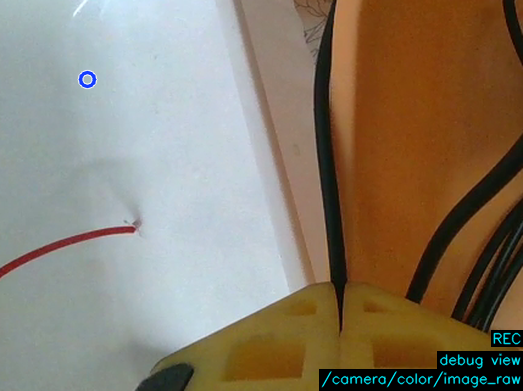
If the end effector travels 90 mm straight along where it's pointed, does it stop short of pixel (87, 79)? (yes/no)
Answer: yes
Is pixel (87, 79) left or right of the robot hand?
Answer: left
